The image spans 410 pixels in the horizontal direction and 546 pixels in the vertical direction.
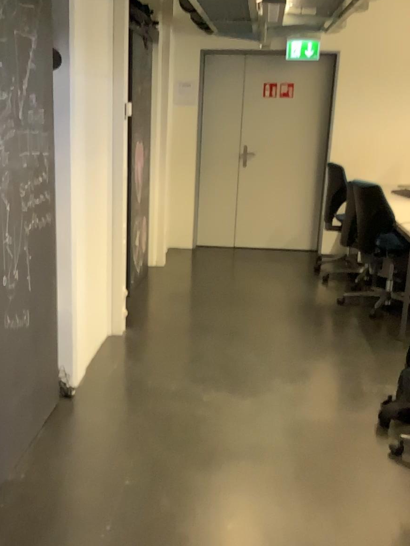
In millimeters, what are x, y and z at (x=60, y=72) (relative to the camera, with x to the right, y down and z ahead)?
(-694, -958, 3627)

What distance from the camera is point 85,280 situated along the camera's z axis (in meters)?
4.29

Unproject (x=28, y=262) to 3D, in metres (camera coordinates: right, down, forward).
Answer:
(-0.78, -0.05, 3.28)

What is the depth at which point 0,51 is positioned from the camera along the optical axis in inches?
111

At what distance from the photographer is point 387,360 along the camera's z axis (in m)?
4.82

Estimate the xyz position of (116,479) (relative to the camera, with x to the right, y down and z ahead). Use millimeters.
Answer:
(-370, 870, 3089)

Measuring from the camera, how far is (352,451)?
11.4 feet

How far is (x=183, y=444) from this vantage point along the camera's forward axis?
345 centimetres

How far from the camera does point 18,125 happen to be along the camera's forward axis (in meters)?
3.05

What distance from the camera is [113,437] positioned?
348 centimetres

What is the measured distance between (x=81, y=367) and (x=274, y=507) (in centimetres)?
167

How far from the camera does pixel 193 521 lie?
2.81m

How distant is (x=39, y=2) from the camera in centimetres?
324
